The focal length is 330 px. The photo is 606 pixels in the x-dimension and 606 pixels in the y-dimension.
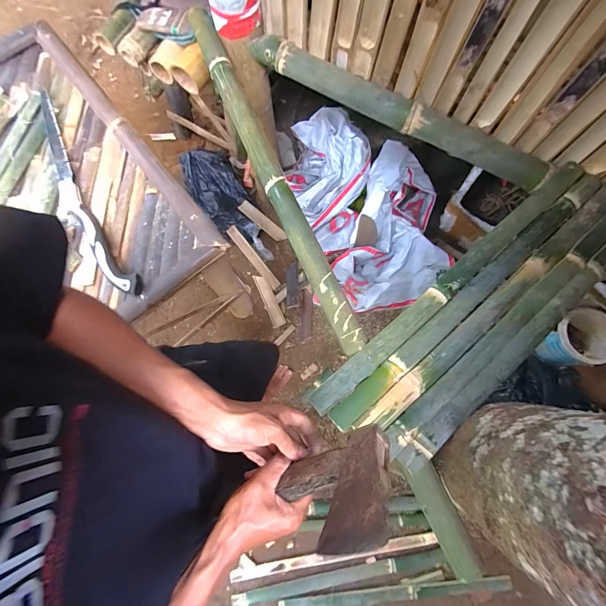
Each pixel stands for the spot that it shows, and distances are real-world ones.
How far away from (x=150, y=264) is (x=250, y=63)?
1.879ft

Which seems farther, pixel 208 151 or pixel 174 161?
pixel 174 161

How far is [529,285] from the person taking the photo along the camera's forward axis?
63.8 cm

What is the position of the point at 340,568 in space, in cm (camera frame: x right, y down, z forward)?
(12.5, 88.5, 111.3)

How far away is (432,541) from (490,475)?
913 mm

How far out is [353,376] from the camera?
577mm

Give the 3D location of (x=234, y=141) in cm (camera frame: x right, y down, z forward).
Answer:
(-30.5, -71.5, 148.1)

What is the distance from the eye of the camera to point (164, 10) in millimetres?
1021

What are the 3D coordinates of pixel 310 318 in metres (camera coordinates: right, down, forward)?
(0.029, 0.064, 1.360)

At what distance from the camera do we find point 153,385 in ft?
1.18

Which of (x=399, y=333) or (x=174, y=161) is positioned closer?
(x=399, y=333)

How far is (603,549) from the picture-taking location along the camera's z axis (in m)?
0.26

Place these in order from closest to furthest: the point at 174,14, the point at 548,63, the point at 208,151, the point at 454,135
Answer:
the point at 548,63, the point at 454,135, the point at 174,14, the point at 208,151

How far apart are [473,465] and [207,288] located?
3.886 feet

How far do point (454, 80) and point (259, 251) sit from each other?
91.4cm

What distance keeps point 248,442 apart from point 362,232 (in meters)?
1.10

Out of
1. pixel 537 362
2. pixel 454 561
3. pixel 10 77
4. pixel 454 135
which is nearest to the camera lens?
pixel 454 561

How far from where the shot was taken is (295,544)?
1143 mm

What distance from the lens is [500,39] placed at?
600mm

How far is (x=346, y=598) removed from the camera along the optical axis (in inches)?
42.60

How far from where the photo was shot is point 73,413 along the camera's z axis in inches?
9.57

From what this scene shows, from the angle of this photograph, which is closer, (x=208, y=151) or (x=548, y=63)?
(x=548, y=63)

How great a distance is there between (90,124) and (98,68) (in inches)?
61.86
